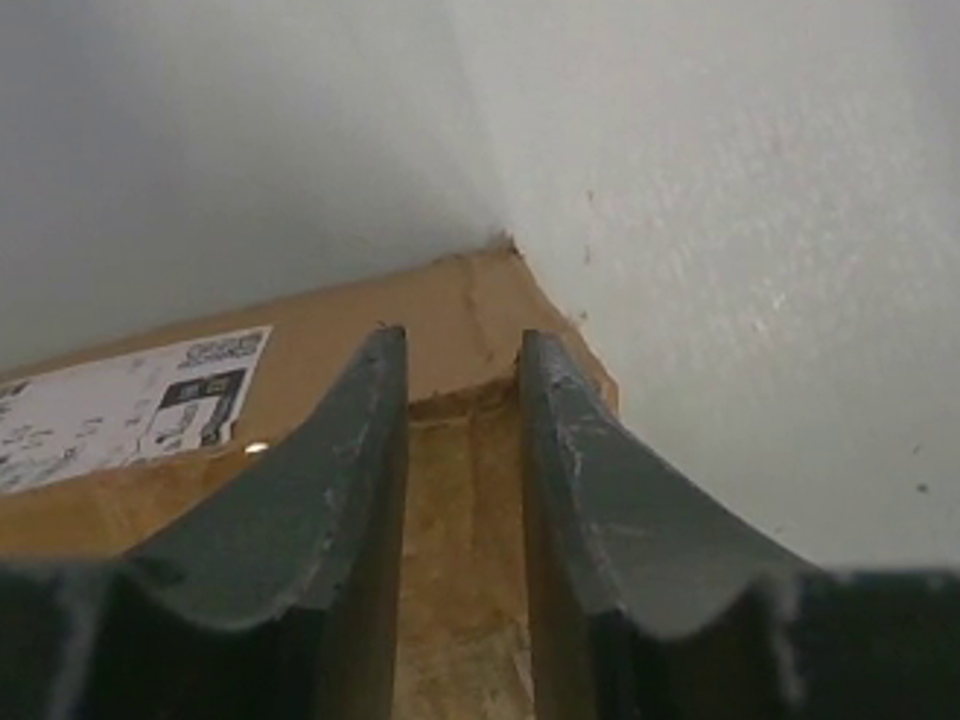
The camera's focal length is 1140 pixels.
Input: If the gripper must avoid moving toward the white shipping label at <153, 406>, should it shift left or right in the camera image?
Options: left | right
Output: right
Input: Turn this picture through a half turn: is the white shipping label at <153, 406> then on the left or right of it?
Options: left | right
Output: right
